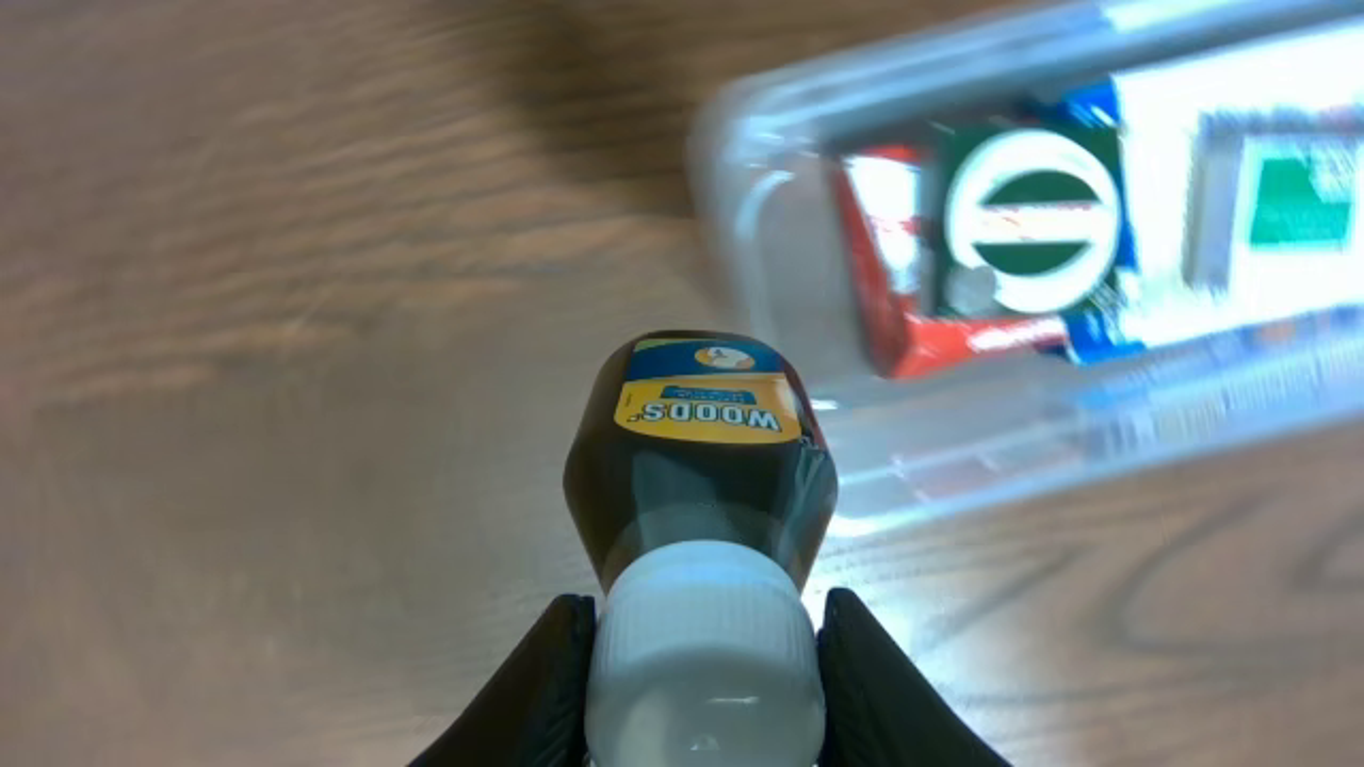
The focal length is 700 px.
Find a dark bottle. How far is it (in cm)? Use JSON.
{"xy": [697, 476], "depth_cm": 10.8}
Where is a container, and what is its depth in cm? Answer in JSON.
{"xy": [1026, 425], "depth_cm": 30.2}
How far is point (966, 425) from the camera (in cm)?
30.1
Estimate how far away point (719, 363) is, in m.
0.149
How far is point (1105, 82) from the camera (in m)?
0.252
